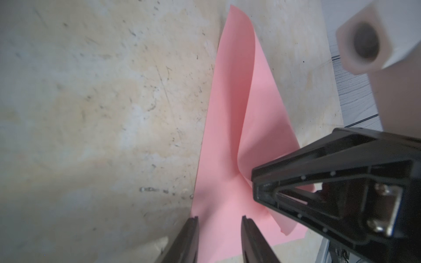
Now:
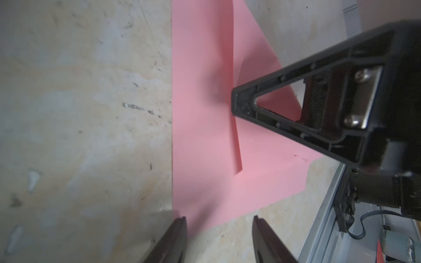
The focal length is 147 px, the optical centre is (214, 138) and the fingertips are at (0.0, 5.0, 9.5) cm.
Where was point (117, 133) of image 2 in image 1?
[132, 221]
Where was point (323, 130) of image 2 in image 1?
[344, 222]
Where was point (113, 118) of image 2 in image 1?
[128, 207]
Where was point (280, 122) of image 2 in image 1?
[301, 214]
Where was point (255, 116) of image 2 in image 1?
[277, 206]
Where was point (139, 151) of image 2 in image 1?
[151, 237]
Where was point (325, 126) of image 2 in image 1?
[346, 218]
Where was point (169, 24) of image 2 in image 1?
[188, 99]
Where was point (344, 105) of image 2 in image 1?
[366, 208]
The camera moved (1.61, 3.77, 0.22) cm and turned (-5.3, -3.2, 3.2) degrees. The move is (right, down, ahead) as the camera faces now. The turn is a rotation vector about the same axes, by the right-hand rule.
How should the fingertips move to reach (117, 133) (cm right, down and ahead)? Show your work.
In image 1: (132, 221)
Lens distortion: small, but non-square pixels can throw off triangulation
Depth ≈ 7.9 cm
Right of the camera = (x − centre x) × depth ÷ focal length = (117 − 214) × 7.9 ÷ 147 = -5.2 cm
Down from the camera = (y − centre y) × depth ÷ focal length = (133 − 138) × 7.9 ÷ 147 = -0.3 cm
Offset = (right, down, depth) − fingertips = (-5.2, -0.3, 7.9) − (0.0, 5.0, 9.5) = (-5.2, -5.3, -1.6) cm
Would closing now pinch that exact spot? no
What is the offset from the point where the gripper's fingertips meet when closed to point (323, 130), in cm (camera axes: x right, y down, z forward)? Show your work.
In image 1: (344, 222)
Lens distortion: small, but non-square pixels can throw off triangulation
Depth ≈ 9.0 cm
Right of the camera = (x − centre x) × depth ÷ focal length = (323 − 214) × 9.0 ÷ 147 = 6.7 cm
Down from the camera = (y − centre y) × depth ÷ focal length = (130 − 138) × 9.0 ÷ 147 = -0.5 cm
Offset = (right, down, depth) − fingertips = (6.7, -0.5, 9.0) − (0.0, 5.0, 9.5) = (6.7, -5.5, -0.5) cm
Would closing now pinch that exact spot? no
